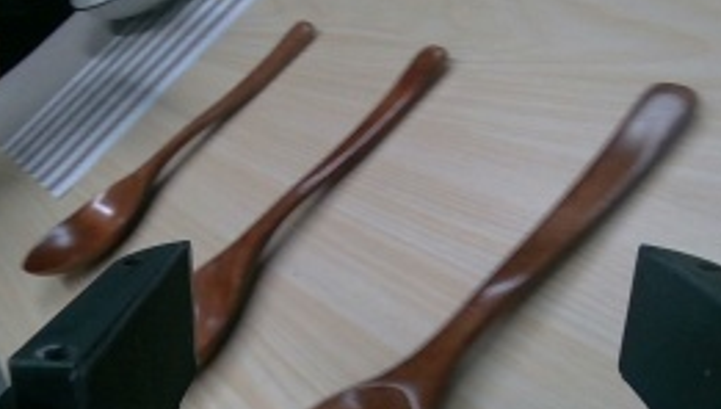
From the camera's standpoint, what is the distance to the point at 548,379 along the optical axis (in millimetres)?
145

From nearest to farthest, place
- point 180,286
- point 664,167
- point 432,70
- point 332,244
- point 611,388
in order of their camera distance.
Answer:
point 180,286 → point 611,388 → point 664,167 → point 332,244 → point 432,70

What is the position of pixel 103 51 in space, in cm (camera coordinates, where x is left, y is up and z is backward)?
(20.5, 12.2, -47.9)

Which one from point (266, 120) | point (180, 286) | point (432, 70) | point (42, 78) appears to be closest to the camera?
point (180, 286)

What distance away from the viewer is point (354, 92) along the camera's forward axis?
0.266 meters

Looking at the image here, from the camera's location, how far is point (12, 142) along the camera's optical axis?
44.9cm

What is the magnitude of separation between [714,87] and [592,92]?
0.035 meters

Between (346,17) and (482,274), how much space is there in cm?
18.7

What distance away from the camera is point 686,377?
82mm

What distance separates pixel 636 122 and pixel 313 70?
164 mm

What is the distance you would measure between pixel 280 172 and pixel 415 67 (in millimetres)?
70

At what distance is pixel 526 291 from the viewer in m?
0.157

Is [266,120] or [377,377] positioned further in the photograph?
[266,120]

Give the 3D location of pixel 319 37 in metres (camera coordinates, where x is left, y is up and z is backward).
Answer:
(0.022, 0.086, -0.315)

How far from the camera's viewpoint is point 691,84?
182 millimetres

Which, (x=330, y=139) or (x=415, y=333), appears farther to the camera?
(x=330, y=139)

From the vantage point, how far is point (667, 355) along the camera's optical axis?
0.086 meters

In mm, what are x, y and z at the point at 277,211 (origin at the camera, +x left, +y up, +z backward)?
(31, -3, -222)

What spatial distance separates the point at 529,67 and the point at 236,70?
0.177m

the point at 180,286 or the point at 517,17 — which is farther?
the point at 517,17

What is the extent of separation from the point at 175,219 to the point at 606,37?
19.0 cm

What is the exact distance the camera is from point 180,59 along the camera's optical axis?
0.389m

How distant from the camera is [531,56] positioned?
225mm
